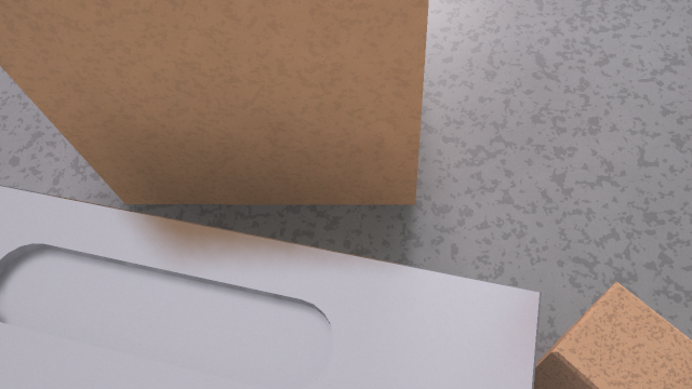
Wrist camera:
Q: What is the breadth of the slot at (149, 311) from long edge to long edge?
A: 2 cm
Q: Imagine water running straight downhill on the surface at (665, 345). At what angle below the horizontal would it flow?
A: 0 degrees
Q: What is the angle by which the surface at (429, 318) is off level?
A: 0 degrees
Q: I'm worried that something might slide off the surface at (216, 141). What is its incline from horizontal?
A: 90 degrees
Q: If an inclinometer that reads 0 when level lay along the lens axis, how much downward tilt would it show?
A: 60 degrees
